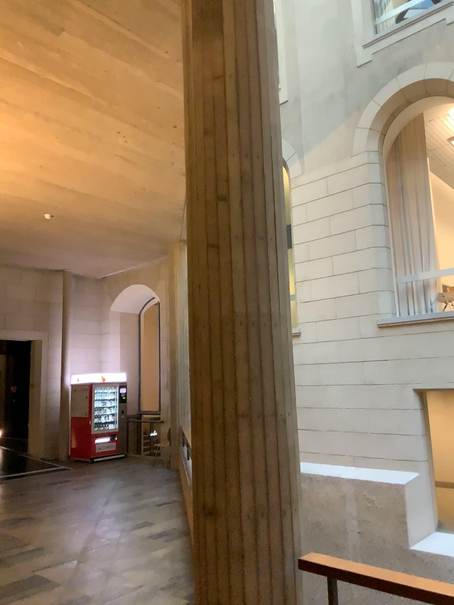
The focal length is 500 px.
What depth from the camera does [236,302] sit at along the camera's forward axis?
7.87 feet

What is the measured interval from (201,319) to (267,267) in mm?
413

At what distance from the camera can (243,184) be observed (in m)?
2.52

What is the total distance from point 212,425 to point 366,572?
2.87 feet

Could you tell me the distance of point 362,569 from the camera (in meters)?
2.02

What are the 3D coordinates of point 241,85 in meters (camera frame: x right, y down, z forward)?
(0.08, -1.10, 2.62)

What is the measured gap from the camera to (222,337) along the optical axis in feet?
7.87

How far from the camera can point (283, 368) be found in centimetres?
243

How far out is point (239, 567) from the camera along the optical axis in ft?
7.24

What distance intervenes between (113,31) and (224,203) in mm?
2834

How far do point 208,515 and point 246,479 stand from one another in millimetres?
263

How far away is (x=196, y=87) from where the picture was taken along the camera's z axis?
8.79ft

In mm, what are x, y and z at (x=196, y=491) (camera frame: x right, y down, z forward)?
(-141, 929, 2387)

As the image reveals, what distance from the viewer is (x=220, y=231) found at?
250 cm

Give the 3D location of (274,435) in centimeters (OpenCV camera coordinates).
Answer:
(22, 64, 232)

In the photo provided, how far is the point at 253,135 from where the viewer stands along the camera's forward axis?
2598 millimetres

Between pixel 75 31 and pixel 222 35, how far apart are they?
2.28 m
